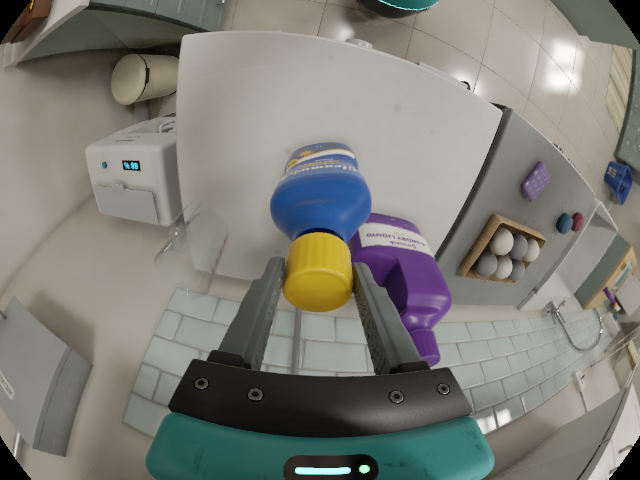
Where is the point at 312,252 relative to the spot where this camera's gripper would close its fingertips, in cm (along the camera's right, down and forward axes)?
(-0.4, -1.4, -2.0)

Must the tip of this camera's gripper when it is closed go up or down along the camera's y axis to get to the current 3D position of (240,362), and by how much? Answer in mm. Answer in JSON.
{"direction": "down", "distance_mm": 19}

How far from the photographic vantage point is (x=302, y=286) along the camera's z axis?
146mm

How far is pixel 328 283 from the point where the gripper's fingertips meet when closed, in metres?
0.025

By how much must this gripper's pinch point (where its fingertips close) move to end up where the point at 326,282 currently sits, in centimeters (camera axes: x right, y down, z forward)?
(0.5, 0.5, -2.4)

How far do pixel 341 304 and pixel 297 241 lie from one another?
0.182 feet

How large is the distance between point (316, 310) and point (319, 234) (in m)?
0.056

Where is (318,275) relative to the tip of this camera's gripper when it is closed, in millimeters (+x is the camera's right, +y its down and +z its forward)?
(0, 0, -28)

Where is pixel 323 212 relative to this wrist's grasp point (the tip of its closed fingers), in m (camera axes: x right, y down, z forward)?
(0.004, -0.045, 0.019)

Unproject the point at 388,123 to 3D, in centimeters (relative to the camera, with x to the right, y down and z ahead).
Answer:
(11.3, -19.2, 32.7)

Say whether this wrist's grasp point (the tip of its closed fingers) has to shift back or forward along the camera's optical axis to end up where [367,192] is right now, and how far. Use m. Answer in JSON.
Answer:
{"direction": "forward", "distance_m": 0.054}

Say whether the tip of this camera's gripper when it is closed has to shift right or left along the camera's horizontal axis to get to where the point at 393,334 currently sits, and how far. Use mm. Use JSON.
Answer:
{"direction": "right", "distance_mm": 33}

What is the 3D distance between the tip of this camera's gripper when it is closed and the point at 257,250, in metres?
0.361

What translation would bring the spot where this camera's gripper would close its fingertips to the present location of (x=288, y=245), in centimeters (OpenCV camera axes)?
(-6.7, -1.0, 32.2)

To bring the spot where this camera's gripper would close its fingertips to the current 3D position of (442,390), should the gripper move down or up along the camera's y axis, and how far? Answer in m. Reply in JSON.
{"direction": "down", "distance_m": 0.021}

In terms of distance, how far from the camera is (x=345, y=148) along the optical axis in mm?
321

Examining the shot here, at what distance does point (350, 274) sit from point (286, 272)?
0.140ft

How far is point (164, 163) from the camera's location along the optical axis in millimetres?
488

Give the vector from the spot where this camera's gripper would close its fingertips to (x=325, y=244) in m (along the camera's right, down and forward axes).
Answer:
(0.005, -0.019, -0.014)

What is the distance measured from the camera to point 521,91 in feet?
2.617
